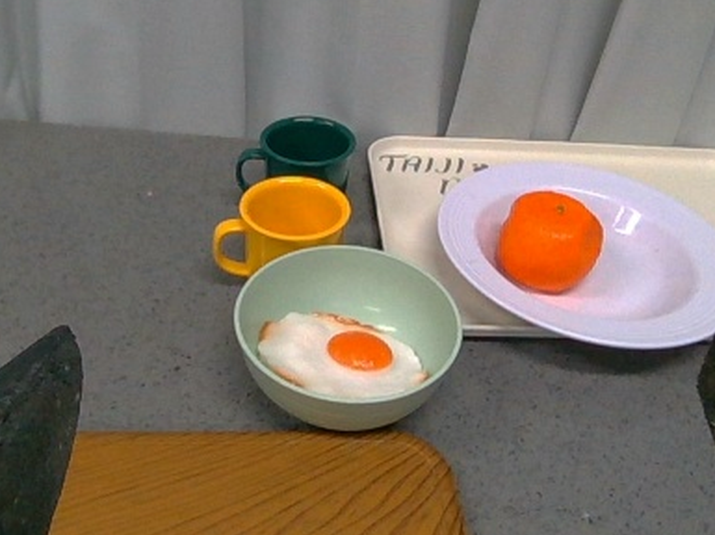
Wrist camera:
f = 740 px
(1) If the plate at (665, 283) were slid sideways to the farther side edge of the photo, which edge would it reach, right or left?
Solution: left
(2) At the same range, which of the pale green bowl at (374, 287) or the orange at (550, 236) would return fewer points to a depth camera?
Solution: the orange
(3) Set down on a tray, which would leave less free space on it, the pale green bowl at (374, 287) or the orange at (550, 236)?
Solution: the pale green bowl
